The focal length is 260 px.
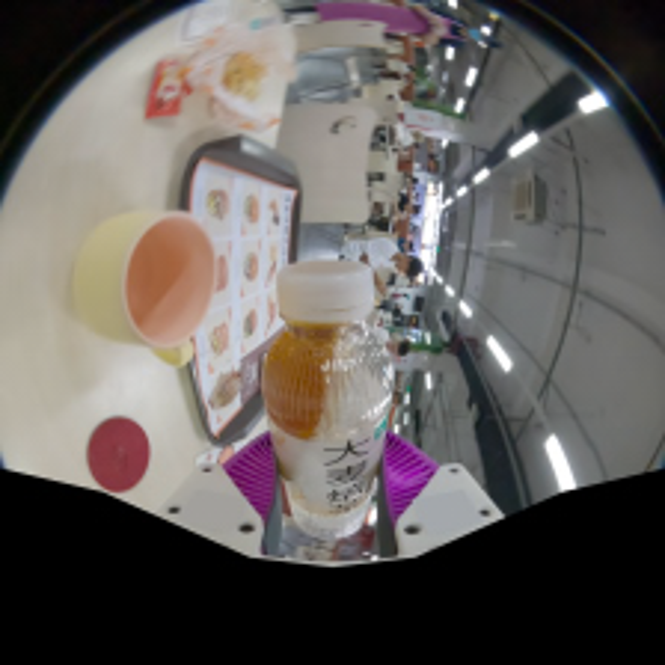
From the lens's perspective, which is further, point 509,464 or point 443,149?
point 443,149

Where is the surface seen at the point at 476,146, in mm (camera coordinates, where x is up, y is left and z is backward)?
(4822, -3750, -4605)

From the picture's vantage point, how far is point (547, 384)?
9.411ft

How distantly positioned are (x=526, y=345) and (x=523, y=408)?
111.2cm

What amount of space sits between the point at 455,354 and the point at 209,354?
292.89 inches

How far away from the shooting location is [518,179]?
3.186 m

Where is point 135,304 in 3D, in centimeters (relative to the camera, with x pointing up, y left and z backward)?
(2.4, 17.6, -18.0)

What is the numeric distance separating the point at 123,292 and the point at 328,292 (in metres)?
0.107

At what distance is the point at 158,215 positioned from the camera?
0.370ft

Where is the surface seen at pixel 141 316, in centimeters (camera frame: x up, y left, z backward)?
(1.4, 17.2, -18.5)

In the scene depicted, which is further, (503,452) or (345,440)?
(503,452)

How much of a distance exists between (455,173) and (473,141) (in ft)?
5.412

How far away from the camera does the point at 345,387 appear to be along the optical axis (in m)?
0.087

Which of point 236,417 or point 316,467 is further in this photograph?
point 236,417

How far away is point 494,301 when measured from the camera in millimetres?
5103

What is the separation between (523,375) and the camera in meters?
3.615

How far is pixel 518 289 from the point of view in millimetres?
4082

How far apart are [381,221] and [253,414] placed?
4430mm

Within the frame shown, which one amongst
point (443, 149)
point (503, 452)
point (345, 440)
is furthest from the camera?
point (443, 149)

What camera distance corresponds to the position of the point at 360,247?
2434 millimetres

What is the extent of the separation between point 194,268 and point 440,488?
203 millimetres

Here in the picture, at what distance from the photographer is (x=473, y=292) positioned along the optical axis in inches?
251.17

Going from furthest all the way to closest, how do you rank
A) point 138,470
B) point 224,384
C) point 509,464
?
point 509,464
point 224,384
point 138,470
